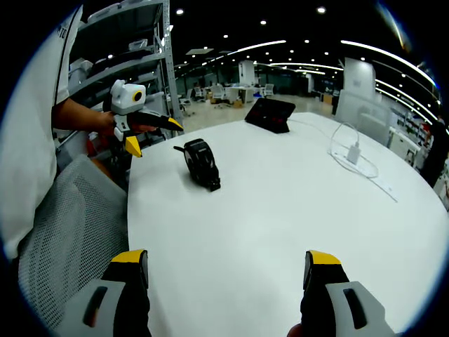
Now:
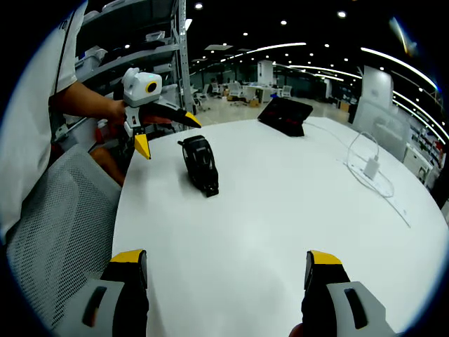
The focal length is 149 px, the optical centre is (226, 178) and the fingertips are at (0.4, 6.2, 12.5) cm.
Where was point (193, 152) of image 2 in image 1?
[196, 153]
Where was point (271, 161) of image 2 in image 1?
[262, 157]
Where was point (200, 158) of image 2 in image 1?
[203, 157]
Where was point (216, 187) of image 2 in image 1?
[218, 182]
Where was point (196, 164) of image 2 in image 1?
[199, 163]
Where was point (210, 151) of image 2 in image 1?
[210, 151]
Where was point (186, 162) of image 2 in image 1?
[188, 163]
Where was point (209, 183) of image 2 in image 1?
[211, 179]
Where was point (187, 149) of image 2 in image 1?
[190, 151]
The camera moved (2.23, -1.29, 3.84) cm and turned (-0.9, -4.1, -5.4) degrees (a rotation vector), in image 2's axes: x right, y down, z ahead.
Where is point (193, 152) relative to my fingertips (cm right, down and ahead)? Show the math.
In image 1: (196, 153)
Lens distortion: small
Without the rotation = (196, 153) rotated by (0.9, 4.1, 5.4) degrees = (209, 149)
Shift in x = 209 − 193 = 16 px
Pixels from centre = 209 − 226 = -17 px
Depth = (focal length × move right − pixels from centre × move ahead) ÷ shift = (149 × 2.23 − (-17) × 3.84) ÷ 16 = (332.27 − (-65.28)) ÷ 16 = 397.55 ÷ 16 = 24.8 cm
Right of the camera ≈ -5.6 cm
Down from the camera ≈ -4.5 cm
Offset = (right, down, depth) − fingertips = (-5.6, -4.5, 24.8) − (0.4, 6.2, 12.5) = (-6.0, -10.7, 12.3) cm
Would closing now pinch that exact spot? no
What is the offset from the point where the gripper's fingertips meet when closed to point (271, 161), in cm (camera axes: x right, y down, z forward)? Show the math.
In image 1: (262, 157)
Lens distortion: small
Without the rotation = (262, 157) rotated by (0.9, 4.1, 5.4) degrees = (276, 158)
Shift in x = 276 − 271 = 5 px, too small to triangulate
Depth by eye ≈ 34.4 cm
Right of the camera ≈ 10.6 cm
Down from the camera ≈ -4.0 cm
Offset = (right, down, depth) − fingertips = (10.6, -4.0, 34.4) − (0.4, 6.2, 12.5) = (10.2, -10.2, 21.9) cm
Would closing now pinch that exact spot? no
